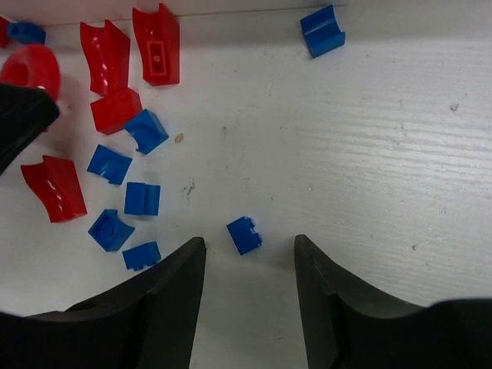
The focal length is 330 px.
Looking at the picture, is the small blue plastic brick at (107, 231) down or up from the small blue lego brick at (320, 31)? Just say which. -> down
Please indicate whether the robot's gripper is to the left or right of the small blue lego brick at (320, 31) in the image. -> left
Does the hand show up to the left of the small red curved plastic brick at (52, 179) in the frame? -> no
Hey, can you tell whether the small blue plastic brick at (107, 231) is left or right of the gripper in this picture? -> left
Assuming the small blue lego brick at (320, 31) stays put, should the small red curved plastic brick at (52, 179) be carried down or up in the picture to reach it? -> up
